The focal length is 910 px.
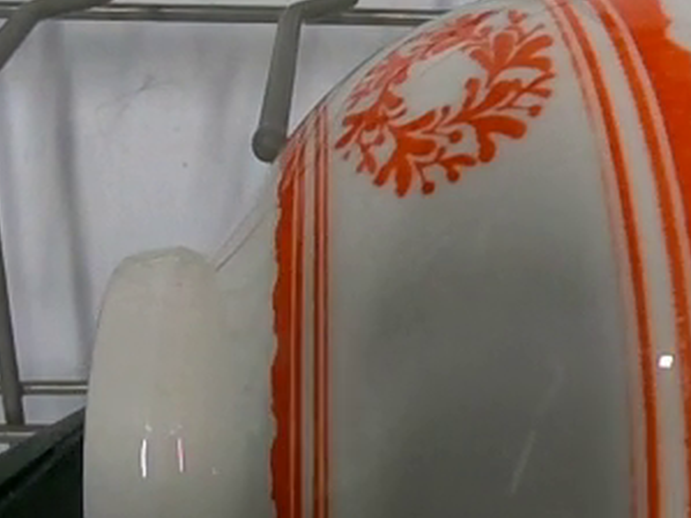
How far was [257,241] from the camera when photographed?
0.108 meters

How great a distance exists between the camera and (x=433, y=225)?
9.0 cm

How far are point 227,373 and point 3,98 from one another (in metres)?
0.156

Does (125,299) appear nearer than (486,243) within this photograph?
No

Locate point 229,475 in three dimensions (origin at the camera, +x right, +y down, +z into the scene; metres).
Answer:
(-0.012, 0.023, 0.096)

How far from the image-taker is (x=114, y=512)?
96 millimetres

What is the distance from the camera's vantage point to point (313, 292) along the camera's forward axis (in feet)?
0.315

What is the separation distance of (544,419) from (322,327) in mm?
26

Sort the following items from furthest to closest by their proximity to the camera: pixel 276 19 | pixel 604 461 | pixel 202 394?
1. pixel 276 19
2. pixel 202 394
3. pixel 604 461

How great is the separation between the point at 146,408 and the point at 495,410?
0.039 metres

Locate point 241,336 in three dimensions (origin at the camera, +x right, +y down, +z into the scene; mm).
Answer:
(-11, 9, 101)

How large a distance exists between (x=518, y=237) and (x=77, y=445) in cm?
6.7

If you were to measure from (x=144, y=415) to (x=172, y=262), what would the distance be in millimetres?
22

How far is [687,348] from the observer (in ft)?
0.245

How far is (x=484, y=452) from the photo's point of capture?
3.18 inches

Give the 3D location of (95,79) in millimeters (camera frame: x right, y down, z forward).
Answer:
(-61, -44, 227)

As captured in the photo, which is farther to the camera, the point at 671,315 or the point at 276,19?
the point at 276,19

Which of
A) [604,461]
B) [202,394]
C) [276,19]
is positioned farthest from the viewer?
[276,19]

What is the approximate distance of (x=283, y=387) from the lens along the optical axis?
0.310ft

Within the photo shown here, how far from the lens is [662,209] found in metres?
0.079

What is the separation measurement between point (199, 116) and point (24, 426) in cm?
9.0

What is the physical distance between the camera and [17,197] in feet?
0.779

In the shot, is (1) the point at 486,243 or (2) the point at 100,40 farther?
(2) the point at 100,40
